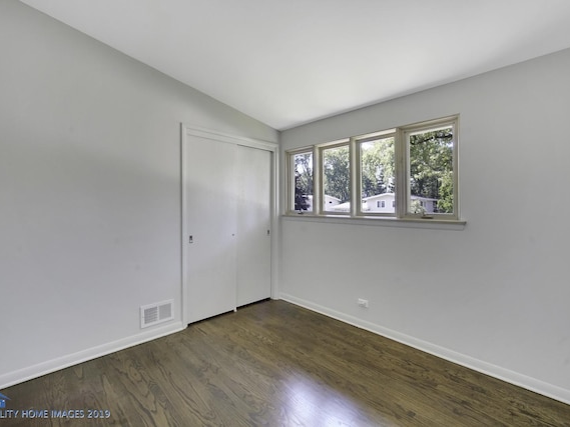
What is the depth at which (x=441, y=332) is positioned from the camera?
242 cm

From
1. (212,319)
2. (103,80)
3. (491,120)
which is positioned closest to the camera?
(491,120)

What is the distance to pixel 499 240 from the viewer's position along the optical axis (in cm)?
210

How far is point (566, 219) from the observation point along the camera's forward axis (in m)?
1.84

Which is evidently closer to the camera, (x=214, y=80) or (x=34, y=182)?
(x=34, y=182)

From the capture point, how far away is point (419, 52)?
2.05m

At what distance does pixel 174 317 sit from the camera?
300 centimetres

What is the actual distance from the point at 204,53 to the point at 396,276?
2730mm

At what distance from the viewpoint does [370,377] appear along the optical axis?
2136 mm

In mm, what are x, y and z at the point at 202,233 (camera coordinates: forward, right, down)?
(3239, -933, 228)

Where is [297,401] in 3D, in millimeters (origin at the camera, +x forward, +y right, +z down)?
(1900, 85, 1277)

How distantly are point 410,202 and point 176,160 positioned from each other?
244 centimetres

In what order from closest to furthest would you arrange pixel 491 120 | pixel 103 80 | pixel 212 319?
1. pixel 491 120
2. pixel 103 80
3. pixel 212 319

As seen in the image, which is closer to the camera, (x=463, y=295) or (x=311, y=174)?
(x=463, y=295)

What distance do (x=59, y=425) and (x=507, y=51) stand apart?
12.4 ft

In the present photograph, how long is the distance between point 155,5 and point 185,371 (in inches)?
109

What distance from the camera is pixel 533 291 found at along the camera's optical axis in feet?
6.44

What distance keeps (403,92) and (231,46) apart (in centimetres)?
159

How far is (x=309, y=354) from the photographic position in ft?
8.21

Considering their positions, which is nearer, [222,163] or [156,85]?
[156,85]

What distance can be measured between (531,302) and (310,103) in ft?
8.65

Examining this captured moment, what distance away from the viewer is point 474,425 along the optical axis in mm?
1642

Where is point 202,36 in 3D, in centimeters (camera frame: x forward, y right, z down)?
(228, -66, -143)
